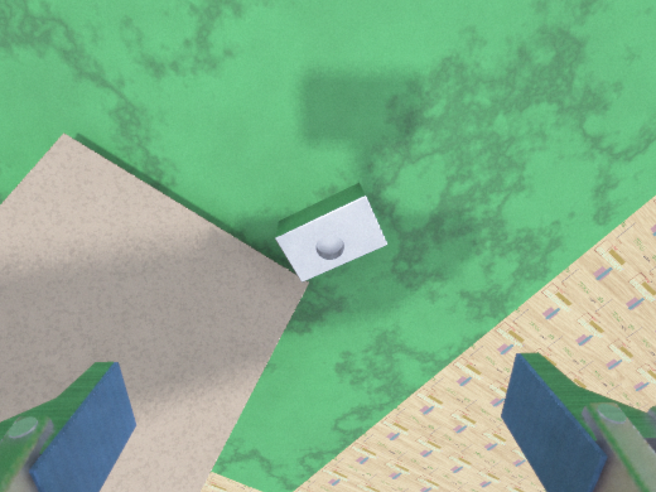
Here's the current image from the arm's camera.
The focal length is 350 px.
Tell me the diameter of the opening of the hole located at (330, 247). Approximately 1.8 centimetres
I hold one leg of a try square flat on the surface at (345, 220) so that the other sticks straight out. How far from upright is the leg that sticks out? Approximately 0 degrees
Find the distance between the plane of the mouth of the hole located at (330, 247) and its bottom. Approximately 0.8 centimetres
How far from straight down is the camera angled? Approximately 26 degrees
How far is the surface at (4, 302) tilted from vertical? Approximately 51 degrees
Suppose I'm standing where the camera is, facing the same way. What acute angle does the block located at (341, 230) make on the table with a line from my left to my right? Approximately 26 degrees
